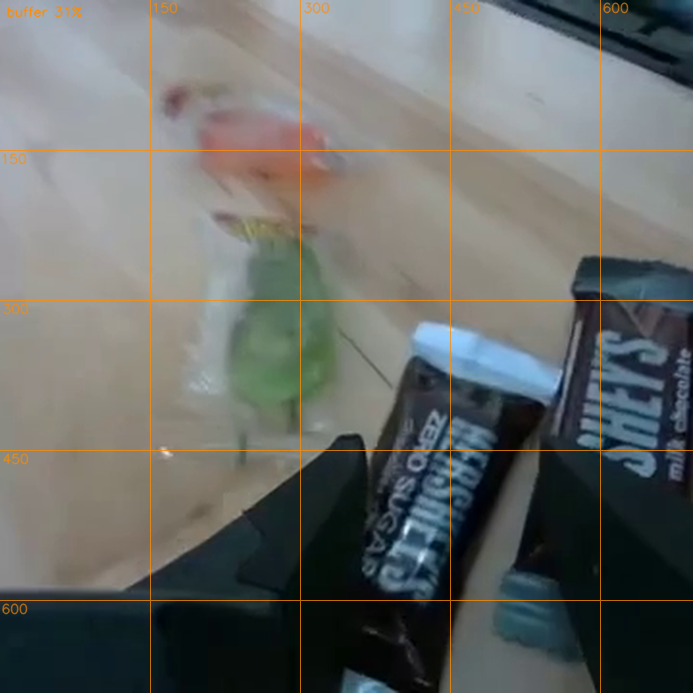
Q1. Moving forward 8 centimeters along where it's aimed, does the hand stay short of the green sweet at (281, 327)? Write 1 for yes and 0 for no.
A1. 0

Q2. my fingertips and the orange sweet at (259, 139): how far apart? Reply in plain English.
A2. Distance is 13.2 centimeters.

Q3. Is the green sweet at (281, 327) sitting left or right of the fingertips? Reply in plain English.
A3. That's left.

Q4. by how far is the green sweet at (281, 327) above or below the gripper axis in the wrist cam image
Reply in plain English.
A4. Looks like 1.0 centimeters up.

